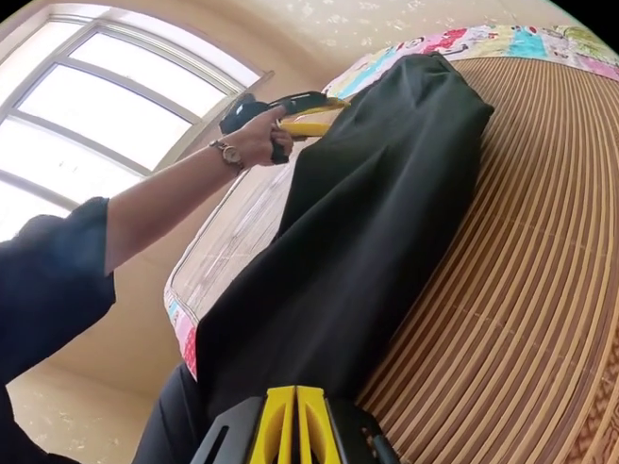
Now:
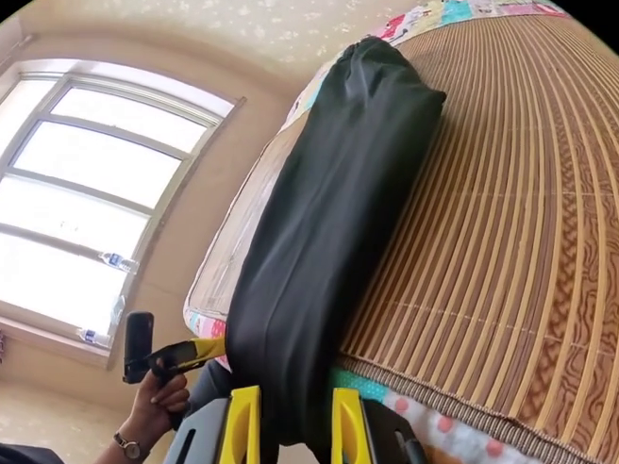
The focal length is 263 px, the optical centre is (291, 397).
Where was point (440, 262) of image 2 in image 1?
[442, 411]
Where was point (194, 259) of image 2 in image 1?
[187, 232]
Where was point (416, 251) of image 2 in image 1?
[422, 380]
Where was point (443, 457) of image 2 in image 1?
out of view
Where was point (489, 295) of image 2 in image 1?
out of view
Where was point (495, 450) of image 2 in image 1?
out of view
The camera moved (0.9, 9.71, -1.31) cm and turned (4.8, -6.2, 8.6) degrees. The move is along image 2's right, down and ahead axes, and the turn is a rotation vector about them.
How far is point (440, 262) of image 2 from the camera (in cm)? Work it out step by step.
Match in image 1: (442, 411)
Lens distortion: too large to triangulate
Depth by eye ~ 15.0 cm
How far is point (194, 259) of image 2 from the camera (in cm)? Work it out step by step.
Match in image 1: (187, 232)
Lens distortion: too large to triangulate
Depth by eye ~ 145.6 cm
